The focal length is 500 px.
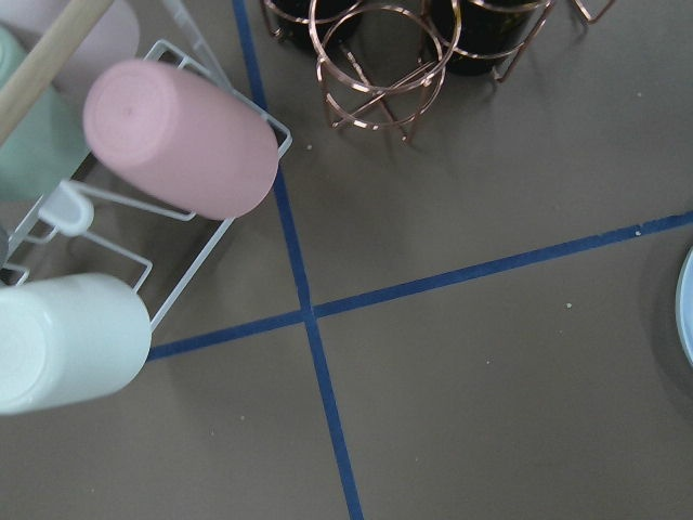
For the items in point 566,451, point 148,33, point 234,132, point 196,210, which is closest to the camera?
point 234,132

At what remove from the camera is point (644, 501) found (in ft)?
1.236

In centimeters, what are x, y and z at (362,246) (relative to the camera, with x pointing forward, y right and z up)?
(39.5, 1.2, 1.3)

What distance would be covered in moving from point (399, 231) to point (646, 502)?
0.277 meters

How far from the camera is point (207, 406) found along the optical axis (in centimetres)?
38.8

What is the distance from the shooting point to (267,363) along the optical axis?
0.390 meters

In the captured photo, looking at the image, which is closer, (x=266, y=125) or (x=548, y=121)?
(x=266, y=125)

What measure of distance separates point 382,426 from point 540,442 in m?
0.120

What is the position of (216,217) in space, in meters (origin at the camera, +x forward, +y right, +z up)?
(0.334, -0.087, 0.030)

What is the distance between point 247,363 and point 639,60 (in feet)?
1.290

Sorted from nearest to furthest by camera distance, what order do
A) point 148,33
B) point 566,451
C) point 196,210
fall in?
1. point 196,210
2. point 566,451
3. point 148,33

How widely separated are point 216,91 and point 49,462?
0.313 m

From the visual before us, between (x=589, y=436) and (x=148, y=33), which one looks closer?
(x=589, y=436)

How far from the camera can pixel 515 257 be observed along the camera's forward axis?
392 mm

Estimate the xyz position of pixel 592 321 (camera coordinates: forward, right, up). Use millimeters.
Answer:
(387, 189, -45)

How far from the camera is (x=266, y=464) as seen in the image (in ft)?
1.260

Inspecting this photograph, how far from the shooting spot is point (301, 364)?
0.389 metres

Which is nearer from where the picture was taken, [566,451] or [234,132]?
[234,132]

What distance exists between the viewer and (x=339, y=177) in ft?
1.310

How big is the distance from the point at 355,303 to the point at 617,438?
0.223 meters

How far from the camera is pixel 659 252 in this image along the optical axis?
39.0 centimetres

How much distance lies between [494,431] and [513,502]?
0.054 metres

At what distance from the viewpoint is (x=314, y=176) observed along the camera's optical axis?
0.400 meters
